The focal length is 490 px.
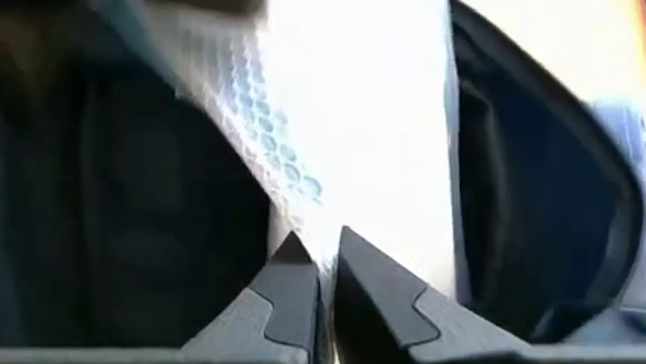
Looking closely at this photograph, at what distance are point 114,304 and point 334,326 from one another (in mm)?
136

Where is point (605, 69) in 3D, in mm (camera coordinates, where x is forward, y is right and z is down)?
(422, 232, -94)

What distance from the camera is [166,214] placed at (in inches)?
8.27

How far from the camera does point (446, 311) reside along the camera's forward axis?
2.73 inches

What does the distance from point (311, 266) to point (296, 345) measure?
2.4cm

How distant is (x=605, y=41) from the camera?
1.401 ft

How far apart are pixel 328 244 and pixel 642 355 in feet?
0.19

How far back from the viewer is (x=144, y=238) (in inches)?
8.04

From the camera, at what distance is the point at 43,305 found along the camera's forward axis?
180 mm

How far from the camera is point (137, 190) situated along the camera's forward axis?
0.20 meters

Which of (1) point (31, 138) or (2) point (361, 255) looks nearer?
(2) point (361, 255)

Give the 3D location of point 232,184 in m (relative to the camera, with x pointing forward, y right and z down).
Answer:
(0.227, -0.043, 0.001)

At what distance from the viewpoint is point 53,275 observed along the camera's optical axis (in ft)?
0.60

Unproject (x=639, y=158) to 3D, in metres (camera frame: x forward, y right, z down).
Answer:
(0.357, 0.216, -0.017)

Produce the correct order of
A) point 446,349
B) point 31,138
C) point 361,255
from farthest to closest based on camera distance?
point 31,138 > point 361,255 > point 446,349

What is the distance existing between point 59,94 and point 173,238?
0.08 metres

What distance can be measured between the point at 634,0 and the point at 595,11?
68 mm

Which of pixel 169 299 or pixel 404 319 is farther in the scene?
pixel 169 299

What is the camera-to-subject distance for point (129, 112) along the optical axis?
0.677 ft

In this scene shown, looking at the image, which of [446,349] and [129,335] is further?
[129,335]

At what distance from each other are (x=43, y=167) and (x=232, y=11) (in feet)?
0.40

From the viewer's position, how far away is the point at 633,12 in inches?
17.99

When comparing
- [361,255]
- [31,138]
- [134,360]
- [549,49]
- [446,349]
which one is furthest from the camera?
[549,49]
